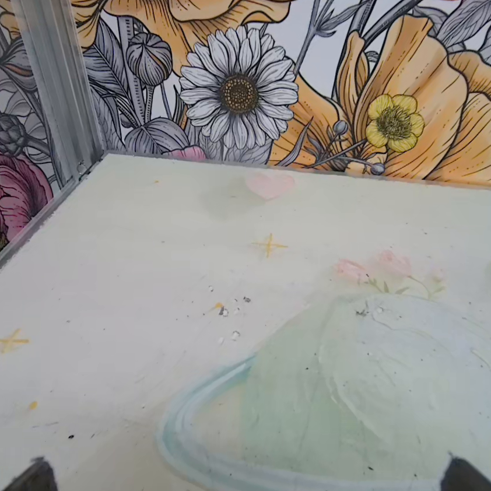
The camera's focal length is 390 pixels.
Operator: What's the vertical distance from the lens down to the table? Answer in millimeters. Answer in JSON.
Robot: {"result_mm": 204}
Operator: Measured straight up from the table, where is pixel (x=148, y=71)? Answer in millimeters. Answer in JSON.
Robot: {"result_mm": 74}
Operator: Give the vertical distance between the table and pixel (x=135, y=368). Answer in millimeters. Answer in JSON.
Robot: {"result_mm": 0}
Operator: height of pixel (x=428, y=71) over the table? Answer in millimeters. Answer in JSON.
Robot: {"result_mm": 92}
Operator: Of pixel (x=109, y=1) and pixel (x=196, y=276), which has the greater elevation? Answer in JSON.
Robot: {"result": "pixel (x=109, y=1)"}
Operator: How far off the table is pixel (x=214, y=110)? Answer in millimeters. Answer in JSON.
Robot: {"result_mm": 39}
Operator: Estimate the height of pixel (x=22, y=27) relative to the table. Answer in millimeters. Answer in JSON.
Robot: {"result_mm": 119}
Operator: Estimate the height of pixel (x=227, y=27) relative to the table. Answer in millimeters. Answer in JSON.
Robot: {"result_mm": 118}
